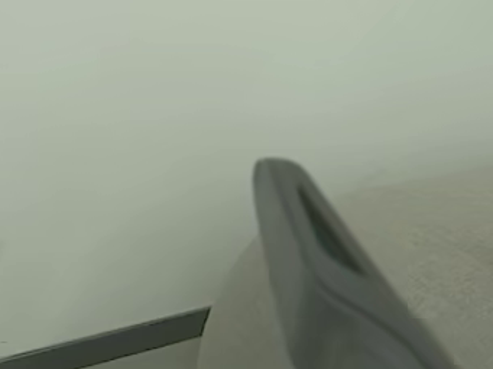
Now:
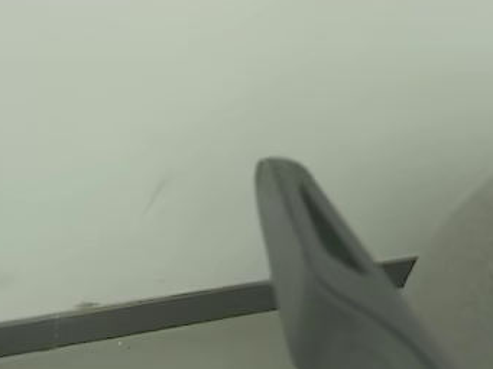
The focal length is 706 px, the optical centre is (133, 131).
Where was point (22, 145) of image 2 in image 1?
out of view
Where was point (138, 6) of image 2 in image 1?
out of view
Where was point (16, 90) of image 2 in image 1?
out of view
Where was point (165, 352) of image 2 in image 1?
out of view
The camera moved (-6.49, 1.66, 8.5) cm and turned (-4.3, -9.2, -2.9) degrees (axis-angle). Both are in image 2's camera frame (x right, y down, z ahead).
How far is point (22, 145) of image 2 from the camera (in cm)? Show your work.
In image 1: out of view, so can't triangulate
Depth ≈ 69.3 cm
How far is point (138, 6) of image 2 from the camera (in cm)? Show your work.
In image 1: out of view, so can't triangulate
Depth ≈ 66.1 cm
